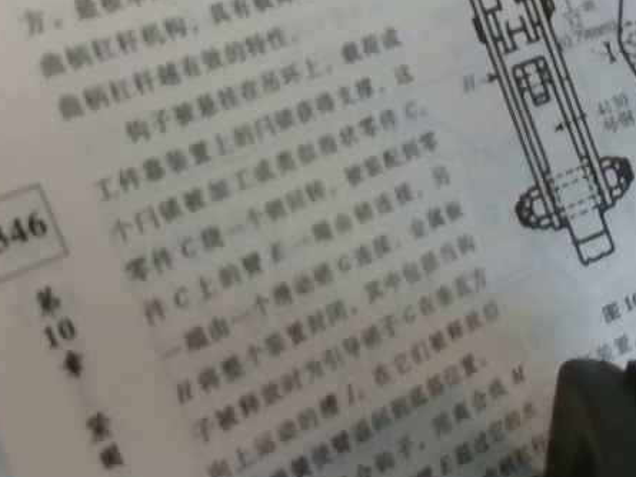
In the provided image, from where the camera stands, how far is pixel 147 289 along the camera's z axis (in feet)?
0.379

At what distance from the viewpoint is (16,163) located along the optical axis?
10.9 centimetres

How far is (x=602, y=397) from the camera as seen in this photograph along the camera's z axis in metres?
0.102

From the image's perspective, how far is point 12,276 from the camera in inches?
4.35

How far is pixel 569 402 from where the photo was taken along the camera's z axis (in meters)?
0.108

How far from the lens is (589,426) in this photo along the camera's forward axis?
0.318 feet

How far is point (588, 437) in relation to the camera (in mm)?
96
